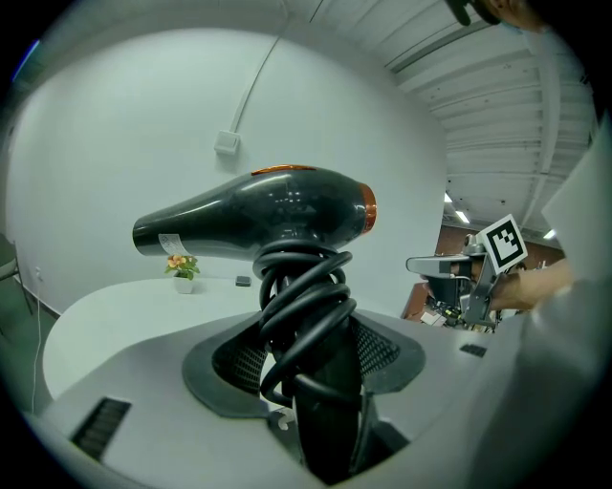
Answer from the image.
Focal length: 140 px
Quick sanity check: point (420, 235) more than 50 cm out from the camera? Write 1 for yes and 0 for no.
1

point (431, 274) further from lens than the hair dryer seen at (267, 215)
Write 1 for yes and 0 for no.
1

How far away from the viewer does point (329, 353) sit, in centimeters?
7.9

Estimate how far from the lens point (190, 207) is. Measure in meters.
0.110

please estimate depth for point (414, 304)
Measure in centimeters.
127.2

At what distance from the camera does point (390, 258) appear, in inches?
38.6

